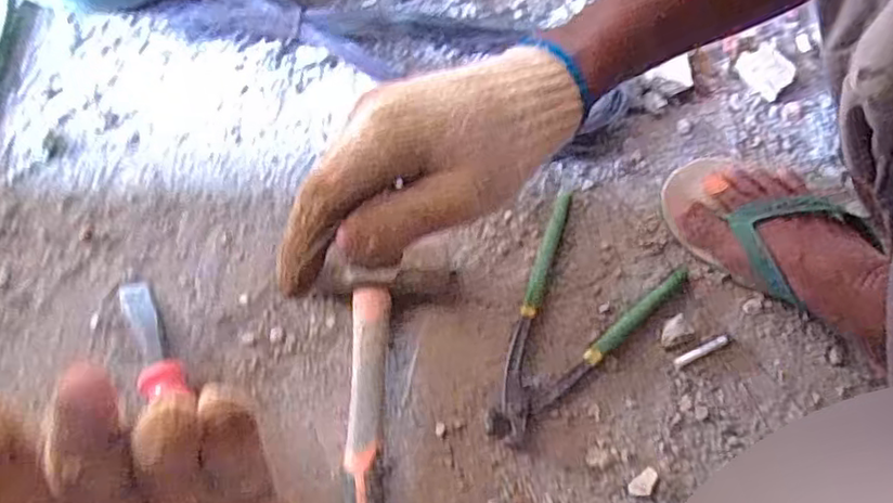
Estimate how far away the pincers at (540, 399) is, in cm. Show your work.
Endpoints: (570, 191), (512, 445)
Actual size ≈ 21.6 cm
Size in the image = √((570 - 512)² + (445 - 191)²) = 261 px
Focal length ≈ 690 px
Distance from the camera = focal length × actual size / size in the image = 690 × 21.6 / 261 = 57.1 cm
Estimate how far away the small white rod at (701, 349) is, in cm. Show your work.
Endpoints: (674, 365), (729, 337)
Actual size ≈ 5.2 cm
Size in the image = √((729 - 674)² + (365 - 337)²) = 62 px
Distance from the camera = focal length × actual size / size in the image = 690 × 5.2 / 62 = 57.9 cm
